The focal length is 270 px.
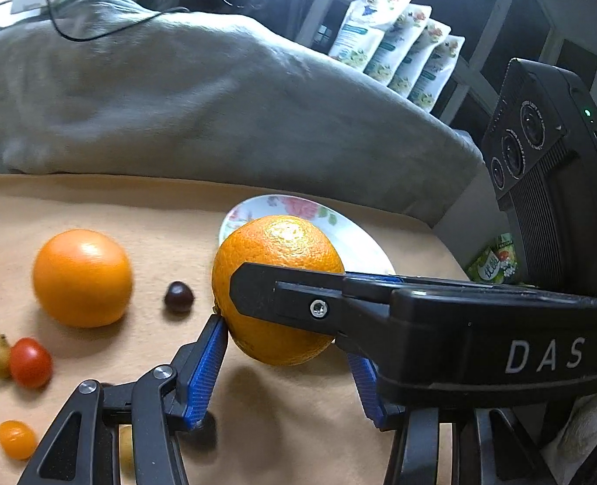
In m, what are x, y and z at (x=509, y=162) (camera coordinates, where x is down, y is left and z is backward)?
(-0.039, -0.101, -0.095)

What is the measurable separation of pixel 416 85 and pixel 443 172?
0.759 feet

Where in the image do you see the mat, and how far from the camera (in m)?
(292, 449), 0.134 m

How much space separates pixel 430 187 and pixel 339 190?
0.175 metres

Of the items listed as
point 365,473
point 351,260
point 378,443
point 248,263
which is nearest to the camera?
point 248,263

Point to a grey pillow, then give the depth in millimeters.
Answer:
(183, 105), 204 millimeters

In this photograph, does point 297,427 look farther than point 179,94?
No

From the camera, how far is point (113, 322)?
0.453ft

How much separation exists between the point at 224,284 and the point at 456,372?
8.9 cm

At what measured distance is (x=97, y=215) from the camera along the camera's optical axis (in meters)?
0.203

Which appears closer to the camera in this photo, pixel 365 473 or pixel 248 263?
pixel 248 263

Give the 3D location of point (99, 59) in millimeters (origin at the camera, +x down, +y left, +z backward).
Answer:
(-164, 172, -145)

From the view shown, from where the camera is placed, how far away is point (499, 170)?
111 millimetres

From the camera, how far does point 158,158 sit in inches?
8.98

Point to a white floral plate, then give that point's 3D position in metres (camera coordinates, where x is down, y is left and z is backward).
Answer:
[362, 244], at (0.002, -0.072, -0.297)

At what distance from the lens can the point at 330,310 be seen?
0.068m

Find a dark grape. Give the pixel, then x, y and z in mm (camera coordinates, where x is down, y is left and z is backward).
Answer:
[179, 297], at (38, 83, -172)

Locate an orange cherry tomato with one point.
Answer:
(16, 439)

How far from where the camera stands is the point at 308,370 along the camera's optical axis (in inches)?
7.26

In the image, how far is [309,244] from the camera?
110 mm

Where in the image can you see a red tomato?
(30, 362)

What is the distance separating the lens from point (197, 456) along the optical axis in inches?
4.34

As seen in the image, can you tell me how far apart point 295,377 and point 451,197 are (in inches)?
16.72
